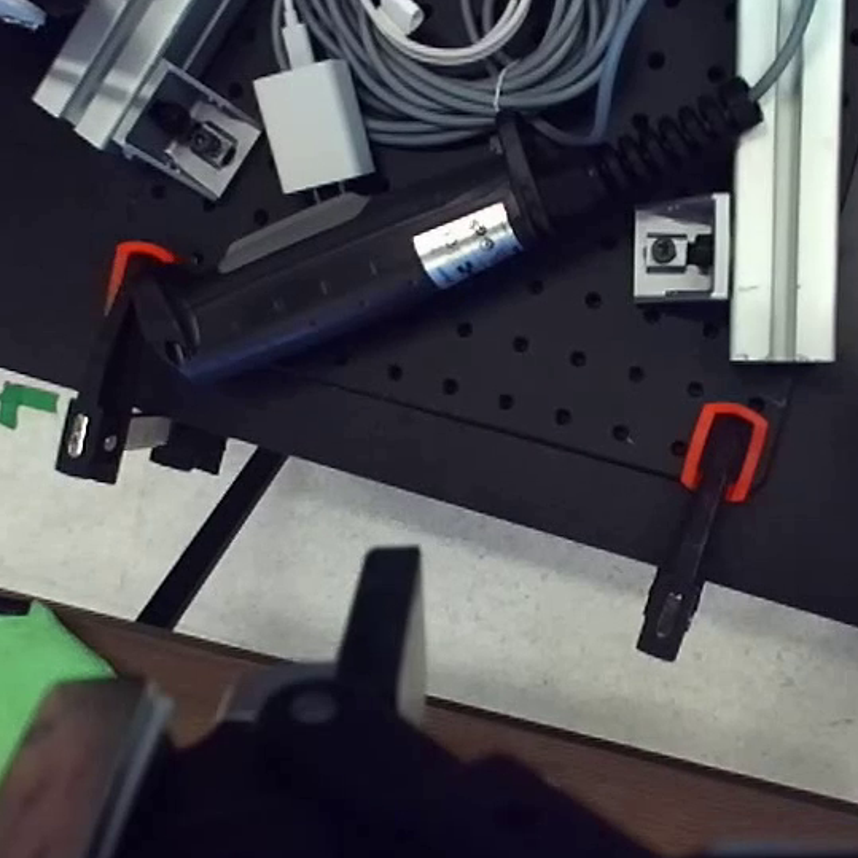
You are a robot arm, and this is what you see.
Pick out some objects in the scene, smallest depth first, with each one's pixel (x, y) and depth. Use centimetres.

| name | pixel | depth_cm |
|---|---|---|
| black orange clamp | [726, 449] | 44.2 |
| metal bracket | [682, 249] | 44.6 |
| black cylindrical tool | [346, 263] | 44.8 |
| white power adapter | [314, 131] | 47.0 |
| black orange clamp | [102, 422] | 49.8 |
| metal bracket | [187, 131] | 50.7 |

